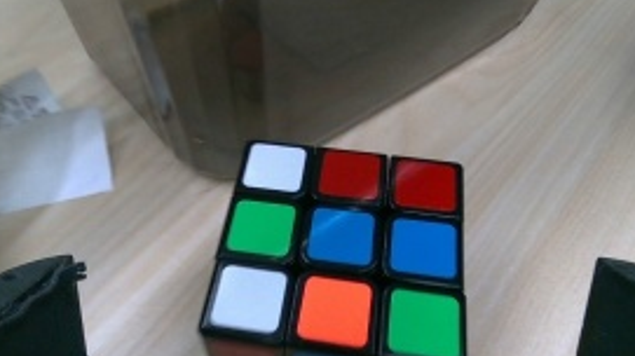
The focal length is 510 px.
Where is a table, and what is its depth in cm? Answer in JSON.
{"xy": [547, 179], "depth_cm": 19.9}
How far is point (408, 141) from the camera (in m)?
0.211
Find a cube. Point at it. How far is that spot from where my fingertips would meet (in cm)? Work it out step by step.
Where the fingertips would meet: at (326, 282), depth ≈ 11.4 cm
Cube: at (338, 284), depth ≈ 11.1 cm
Ahead = object depth - fingertip depth = 11.1 - 11.4 = -0.3 cm
Right of the fingertips ≈ 0.2 cm
Down from the fingertips ≈ 0.0 cm
Total distance = √(ahead² + right² + down²) = √((-0.3)² + 0.2² + 0.0²) = 0.4 cm
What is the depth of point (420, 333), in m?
0.104
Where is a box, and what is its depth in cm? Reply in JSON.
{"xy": [303, 48], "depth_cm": 15.6}
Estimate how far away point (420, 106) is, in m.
0.221
